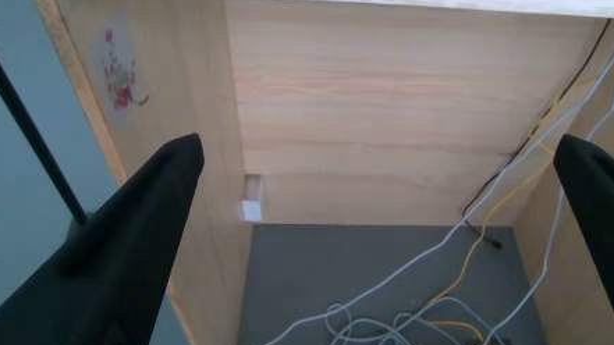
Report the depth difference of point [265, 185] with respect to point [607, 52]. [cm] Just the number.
33.7

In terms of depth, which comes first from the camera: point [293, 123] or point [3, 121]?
point [293, 123]

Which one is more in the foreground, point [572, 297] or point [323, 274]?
point [572, 297]

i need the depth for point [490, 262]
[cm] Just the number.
122.0

